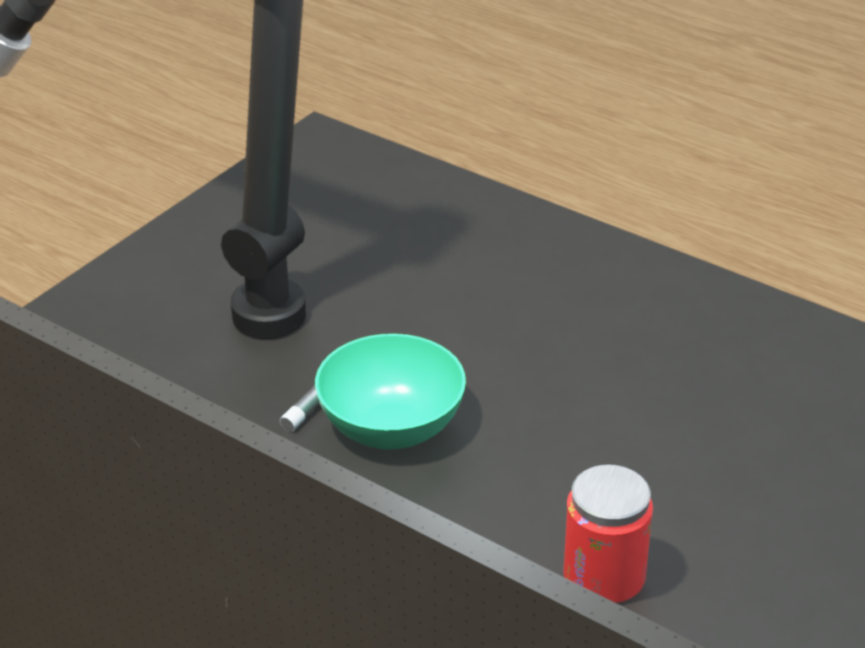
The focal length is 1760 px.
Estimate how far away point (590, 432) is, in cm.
203.0
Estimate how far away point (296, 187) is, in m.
2.438
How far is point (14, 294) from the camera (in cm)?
347.6
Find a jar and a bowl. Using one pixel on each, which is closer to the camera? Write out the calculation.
Jar: at (608, 531), depth: about 175.1 cm
Bowl: at (390, 390), depth: about 207.7 cm
Depths: 175.1 < 207.7
Closer: jar
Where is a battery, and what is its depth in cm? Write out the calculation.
Location: (300, 410)
Edges: (283, 427), (317, 394)
Size in the image = sqrt((317 - 283)^2 + (427 - 394)^2) = 47 px
True size: about 5.8 cm
Depth = focal length * true size / size in the image = 1760 * 5.8 / 47 = 217.2 cm
